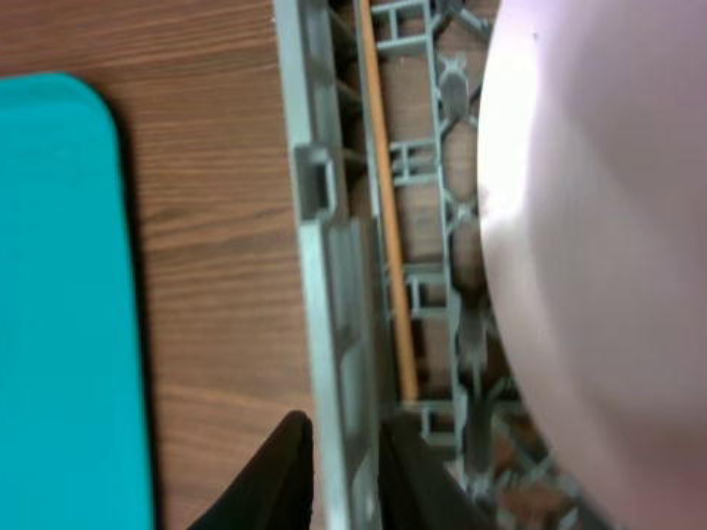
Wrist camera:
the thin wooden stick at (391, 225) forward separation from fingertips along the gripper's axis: 163mm
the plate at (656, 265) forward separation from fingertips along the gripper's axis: 128mm
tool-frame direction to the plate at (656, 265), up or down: down
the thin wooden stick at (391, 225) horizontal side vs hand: right
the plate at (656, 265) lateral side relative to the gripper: right
